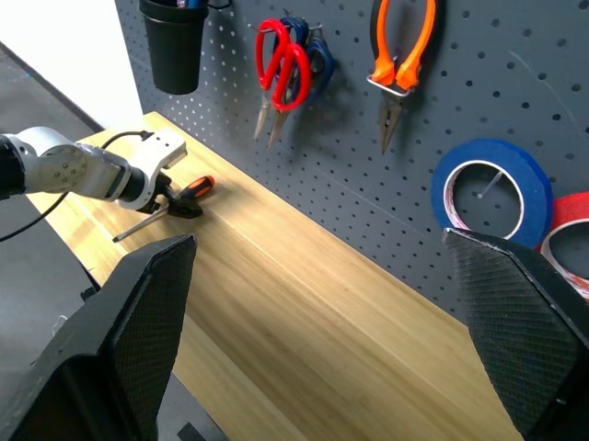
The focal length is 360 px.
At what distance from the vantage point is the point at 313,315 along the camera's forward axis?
1.529 feet

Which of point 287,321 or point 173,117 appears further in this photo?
point 173,117

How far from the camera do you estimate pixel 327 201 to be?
0.533 meters

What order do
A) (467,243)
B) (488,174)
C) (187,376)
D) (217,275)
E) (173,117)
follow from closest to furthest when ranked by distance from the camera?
1. (467,243)
2. (488,174)
3. (187,376)
4. (217,275)
5. (173,117)

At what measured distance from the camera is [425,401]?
1.313 ft

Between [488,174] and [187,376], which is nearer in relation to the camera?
[488,174]

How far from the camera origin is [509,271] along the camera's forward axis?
0.243ft

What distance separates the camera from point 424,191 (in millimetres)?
404

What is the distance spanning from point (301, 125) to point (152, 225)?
0.271m

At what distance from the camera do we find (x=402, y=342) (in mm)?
447

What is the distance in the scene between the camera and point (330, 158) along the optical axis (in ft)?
1.578

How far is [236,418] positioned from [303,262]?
0.716 feet

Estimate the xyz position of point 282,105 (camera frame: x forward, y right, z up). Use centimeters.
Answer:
(39.8, -1.0, 12.2)

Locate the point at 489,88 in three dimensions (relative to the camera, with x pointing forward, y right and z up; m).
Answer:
(0.306, 0.166, 0.108)

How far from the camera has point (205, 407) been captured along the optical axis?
1.271 ft

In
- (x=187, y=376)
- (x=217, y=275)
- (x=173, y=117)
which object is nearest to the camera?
(x=187, y=376)

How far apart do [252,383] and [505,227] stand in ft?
1.029

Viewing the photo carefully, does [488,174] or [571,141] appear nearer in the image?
[571,141]

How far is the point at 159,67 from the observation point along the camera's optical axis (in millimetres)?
462

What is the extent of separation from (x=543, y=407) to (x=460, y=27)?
1.029ft

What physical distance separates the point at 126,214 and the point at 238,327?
262 mm

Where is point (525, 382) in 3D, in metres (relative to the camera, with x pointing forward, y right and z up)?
(0.069, 0.045, -0.032)

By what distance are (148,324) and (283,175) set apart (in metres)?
0.511
